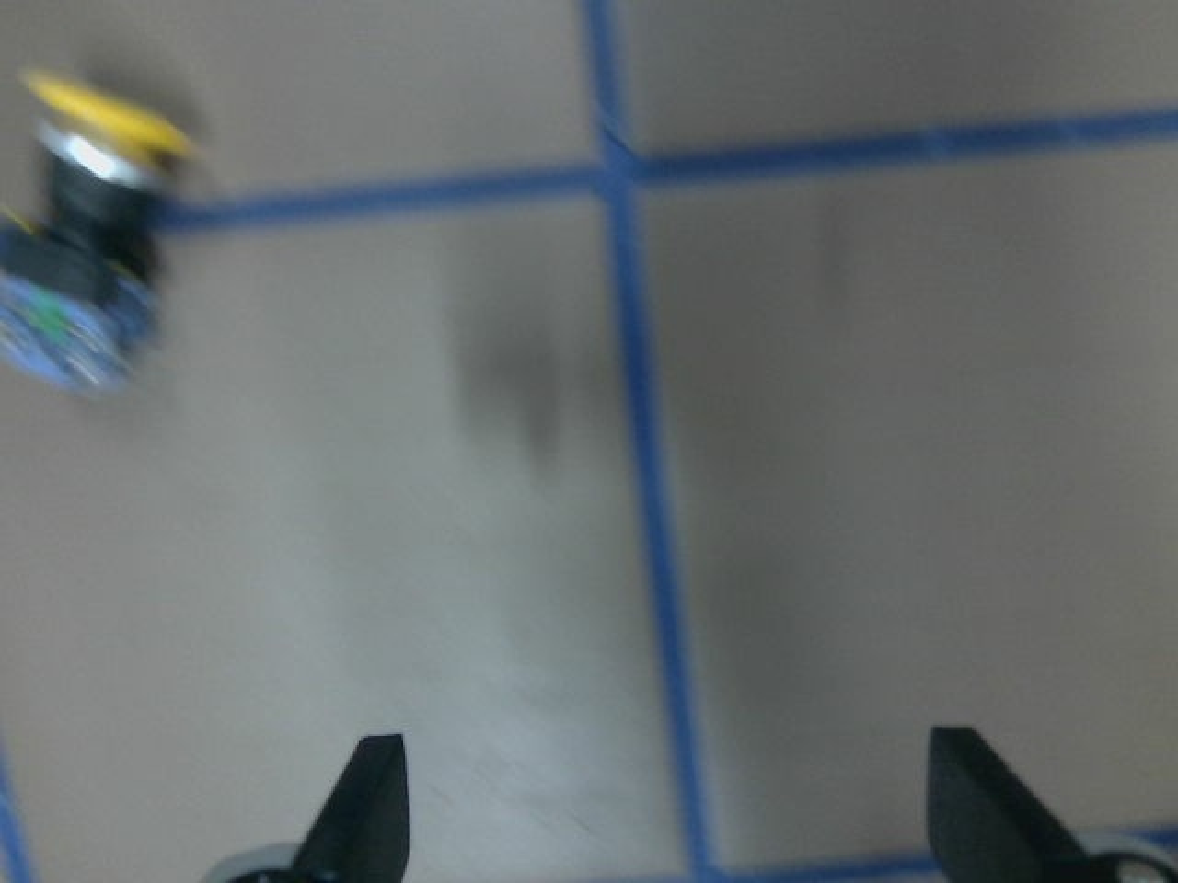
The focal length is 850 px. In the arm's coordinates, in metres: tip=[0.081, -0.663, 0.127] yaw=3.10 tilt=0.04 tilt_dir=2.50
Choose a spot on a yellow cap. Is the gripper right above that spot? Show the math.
Yellow cap: pixel (137, 133)
Going straight down, the gripper lands at: (621, 564)
Offset right in the picture ≈ -0.135 m
Offset up in the picture ≈ 0.135 m
Picture right, in the arm's axes = (cos(yaw), sin(yaw)) = (cos(3.10), sin(3.10)) = (-0.999, 0.042)
Picture up, in the arm's axes = (-sin(yaw), cos(yaw)) = (-0.042, -0.999)
Move = offset right × picture right + offset up × picture up = -0.135 × (-0.999, 0.042) + 0.135 × (-0.042, -0.999) = (0.129, -0.141) m
New position = tip + move = (0.081, -0.663) + (0.129, -0.141) = (0.210, -0.804) m
Length of the move = √(0.129² + (-0.141)²) = 0.191 m
Lined up (within 0.02 m)? 0.191 ≥ 0.02, so no
